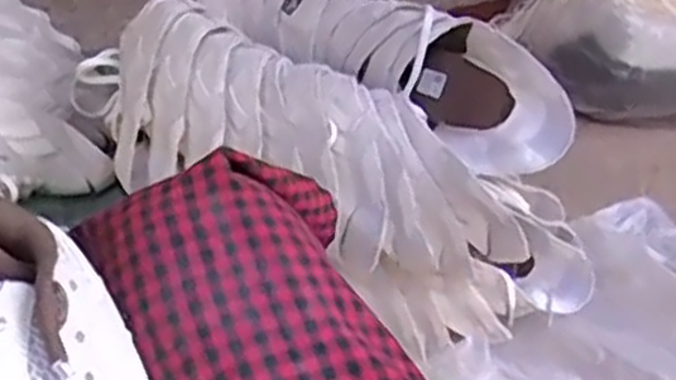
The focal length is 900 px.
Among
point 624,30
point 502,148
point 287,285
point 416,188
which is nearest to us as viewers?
point 287,285

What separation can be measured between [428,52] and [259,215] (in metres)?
0.579

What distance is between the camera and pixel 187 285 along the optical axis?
368 mm

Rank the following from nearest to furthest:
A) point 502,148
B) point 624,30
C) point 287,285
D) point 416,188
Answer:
point 287,285 → point 416,188 → point 502,148 → point 624,30

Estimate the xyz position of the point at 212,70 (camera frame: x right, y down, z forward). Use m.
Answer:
(-0.115, -0.111, 0.827)

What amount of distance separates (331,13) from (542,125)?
0.825 feet

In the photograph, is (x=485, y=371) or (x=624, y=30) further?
(x=624, y=30)

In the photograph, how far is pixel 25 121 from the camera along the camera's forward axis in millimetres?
916

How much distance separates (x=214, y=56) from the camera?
2.746 feet

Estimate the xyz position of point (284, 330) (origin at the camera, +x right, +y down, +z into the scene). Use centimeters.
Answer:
(-2.1, 5.6, 36.2)

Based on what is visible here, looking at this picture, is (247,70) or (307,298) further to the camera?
(247,70)

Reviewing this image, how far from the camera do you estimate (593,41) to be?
1.210m

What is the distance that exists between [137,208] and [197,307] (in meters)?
0.059

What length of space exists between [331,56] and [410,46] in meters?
0.086

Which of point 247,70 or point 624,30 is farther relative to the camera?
point 624,30

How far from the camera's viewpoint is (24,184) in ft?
3.031

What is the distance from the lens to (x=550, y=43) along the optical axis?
125.4 centimetres

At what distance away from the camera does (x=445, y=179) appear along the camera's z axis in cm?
79.5

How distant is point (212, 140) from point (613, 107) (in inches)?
26.17

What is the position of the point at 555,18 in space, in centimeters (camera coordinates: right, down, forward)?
(30.2, -23.9, 123.4)

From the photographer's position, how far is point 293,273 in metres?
0.378

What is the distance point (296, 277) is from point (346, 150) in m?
0.414

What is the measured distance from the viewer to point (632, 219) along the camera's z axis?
1129 mm
